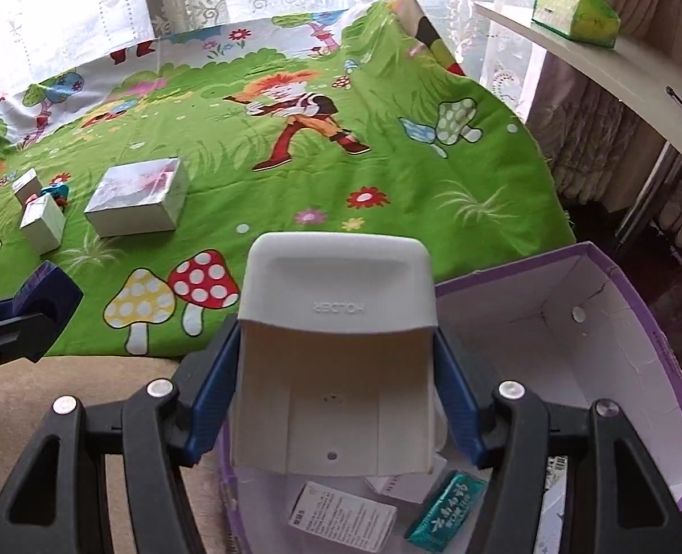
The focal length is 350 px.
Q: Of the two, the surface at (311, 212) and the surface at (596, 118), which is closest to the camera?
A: The surface at (311, 212)
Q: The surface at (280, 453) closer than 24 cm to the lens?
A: Yes
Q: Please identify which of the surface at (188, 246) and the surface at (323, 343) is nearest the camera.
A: The surface at (323, 343)
